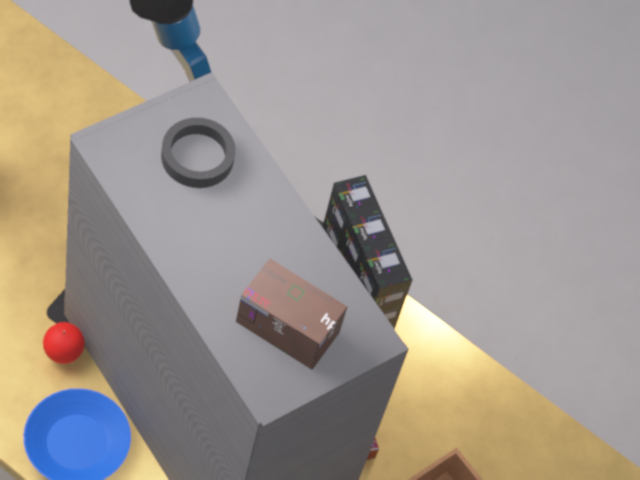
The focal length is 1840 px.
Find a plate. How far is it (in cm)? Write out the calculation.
Position in the image: (77, 435)
Endpoints: (23, 434), (130, 434)
Span in pixels = 130 − 23 = 107 px
Real span ≈ 16.3 cm
Depth = focal length × real span / span in pixels = 1840 × 16.3 / 107 = 280.3 cm
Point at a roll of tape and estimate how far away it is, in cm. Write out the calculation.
Position in the image: (198, 129)
Endpoints: (162, 148), (234, 157)
Span in pixels = √((234 − 162)² + (157 − 148)²) = 73 px
Real span ≈ 9.8 cm
Depth = focal length × real span / span in pixels = 1840 × 9.8 / 73 = 247.0 cm
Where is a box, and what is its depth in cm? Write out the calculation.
Position in the image: (290, 314)
Endpoints: (247, 287), (333, 340)
Span in pixels = √((333 − 247)² + (340 − 287)²) = 101 px
Real span ≈ 13.1 cm
Depth = focal length × real span / span in pixels = 1840 × 13.1 / 101 = 238.7 cm
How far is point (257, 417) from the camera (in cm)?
234.6
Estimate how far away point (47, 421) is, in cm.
284.7
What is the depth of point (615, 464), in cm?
295.1
